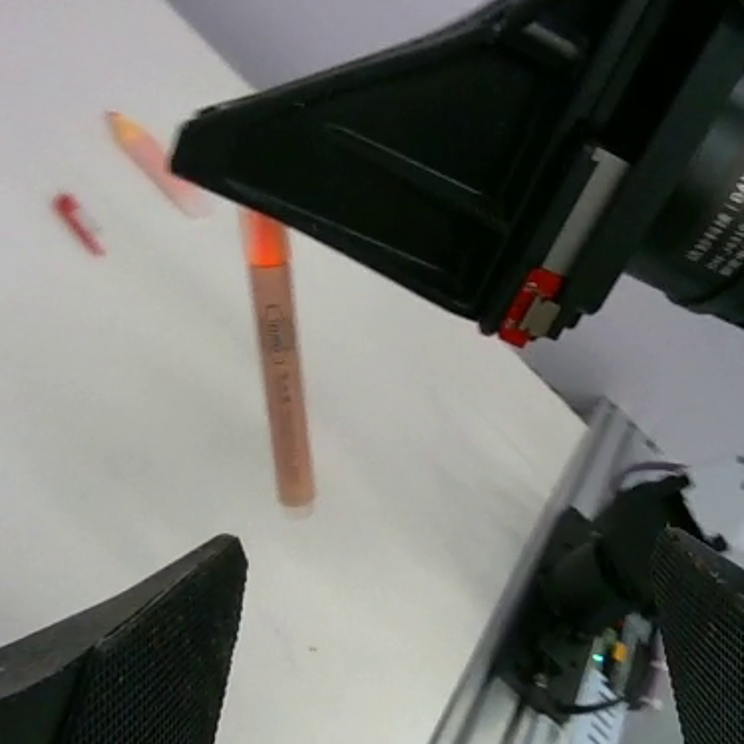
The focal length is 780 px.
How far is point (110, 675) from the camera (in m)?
0.091
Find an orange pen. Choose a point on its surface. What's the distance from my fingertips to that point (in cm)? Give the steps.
Where the fingertips would meet: pixel (443, 549), depth ≈ 14.9 cm
Orange pen: pixel (267, 247), depth ≈ 20.3 cm
Forward = object depth - fingertip depth = 20.3 - 14.9 = 5.4 cm
Right of the fingertips ≈ -4.7 cm
Down from the fingertips ≈ -7.2 cm
Total distance = √(forward² + right² + down²) = √(5.4² + (-4.7)² + (-7.2)²) = 10.2 cm
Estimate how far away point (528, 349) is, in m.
0.854
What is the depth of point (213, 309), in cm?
55.6
